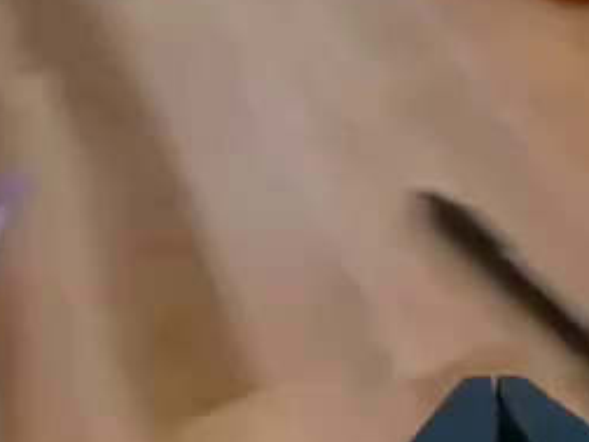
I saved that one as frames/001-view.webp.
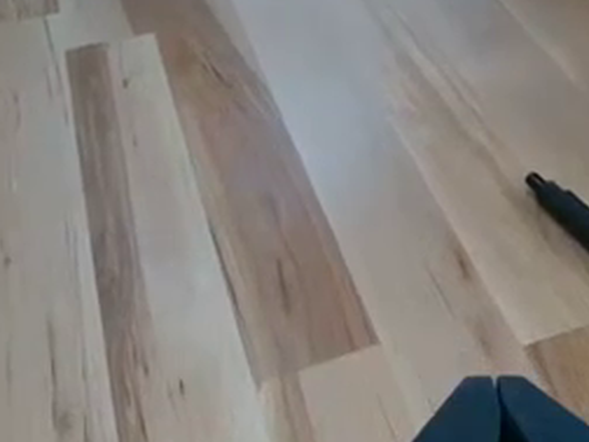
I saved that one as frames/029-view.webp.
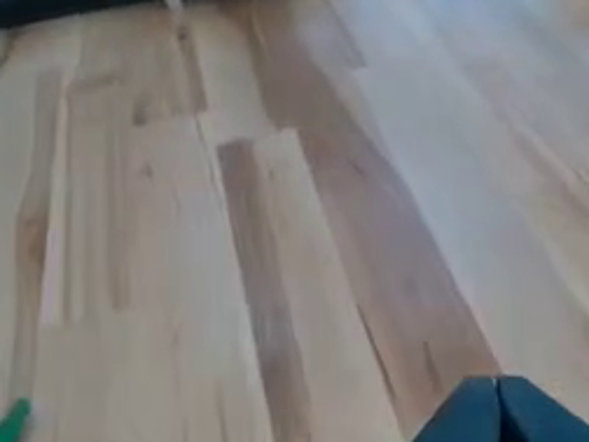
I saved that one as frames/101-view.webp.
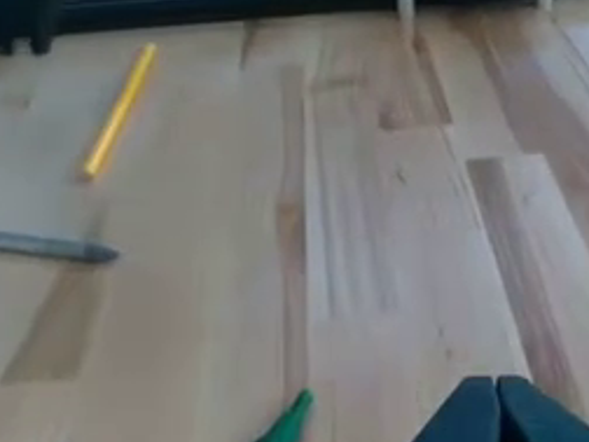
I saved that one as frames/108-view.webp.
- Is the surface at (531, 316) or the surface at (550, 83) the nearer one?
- the surface at (531, 316)
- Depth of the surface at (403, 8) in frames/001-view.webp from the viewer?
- approx. 15.4 in
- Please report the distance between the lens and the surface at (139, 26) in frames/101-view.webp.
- approx. 22.4 in
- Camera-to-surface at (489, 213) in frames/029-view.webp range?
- approx. 11.4 in
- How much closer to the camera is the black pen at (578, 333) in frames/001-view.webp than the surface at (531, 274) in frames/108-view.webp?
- 3.7 in
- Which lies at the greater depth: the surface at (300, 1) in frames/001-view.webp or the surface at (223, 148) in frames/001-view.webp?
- the surface at (300, 1) in frames/001-view.webp
